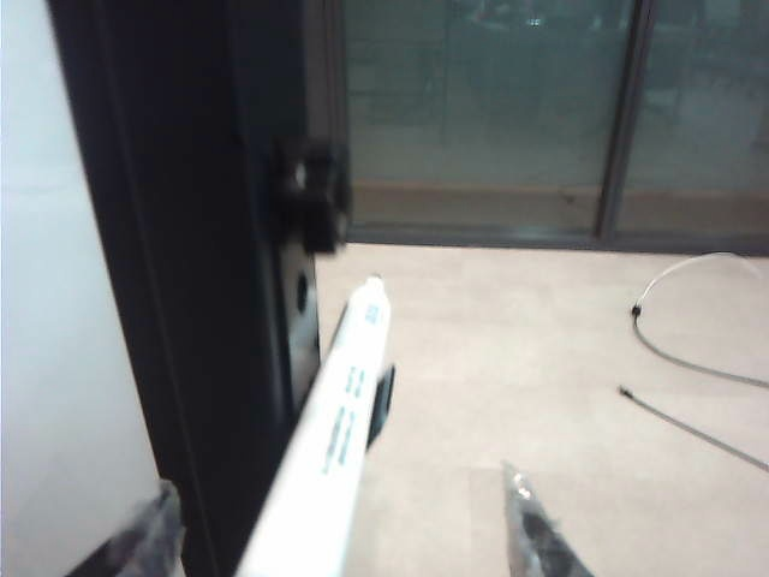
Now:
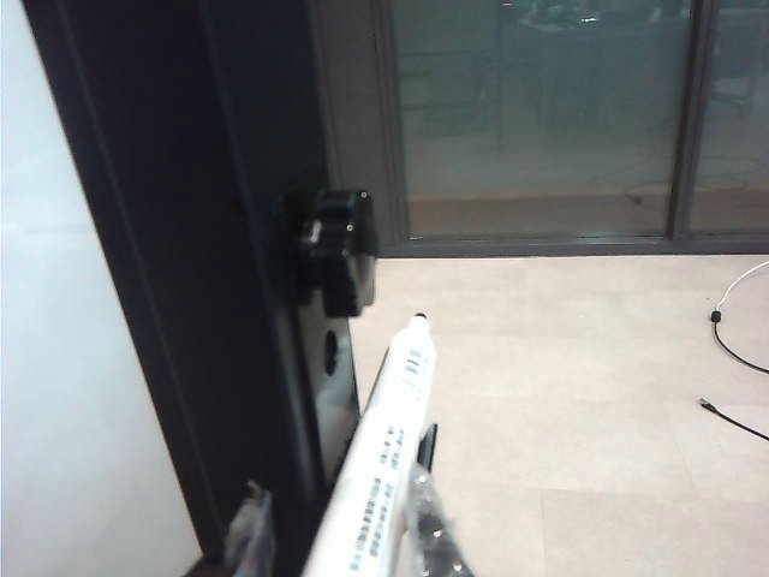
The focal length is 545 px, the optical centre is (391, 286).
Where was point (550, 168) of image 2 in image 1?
[491, 163]
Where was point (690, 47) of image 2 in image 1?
[625, 55]
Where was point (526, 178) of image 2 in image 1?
[468, 171]
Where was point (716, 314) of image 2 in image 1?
[637, 308]
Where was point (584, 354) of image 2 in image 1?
[515, 342]
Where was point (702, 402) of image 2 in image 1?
[620, 388]
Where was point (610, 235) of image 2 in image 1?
[544, 230]
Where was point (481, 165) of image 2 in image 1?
[425, 155]
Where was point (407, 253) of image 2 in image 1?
[350, 239]
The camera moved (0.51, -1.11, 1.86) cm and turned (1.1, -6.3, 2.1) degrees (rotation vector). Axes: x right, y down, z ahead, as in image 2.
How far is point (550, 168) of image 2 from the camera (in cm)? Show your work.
Match in image 1: (491, 163)
Lens distortion: small
With the camera's turn undone = (491, 163) rotated by (-1.1, 6.3, -2.1) degrees = (549, 166)
Parallax in y = 166 - 168 = -2 px, too small to triangulate
Depth ~ 209.0 cm
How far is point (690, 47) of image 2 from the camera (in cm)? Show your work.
Match in image 1: (625, 55)
Lens distortion: small
With the camera's turn undone = (625, 55) rotated by (-1.1, 6.3, -2.1) degrees = (688, 45)
Parallax in x = 688 - 690 = -2 px, too small to triangulate
Depth ~ 184.2 cm
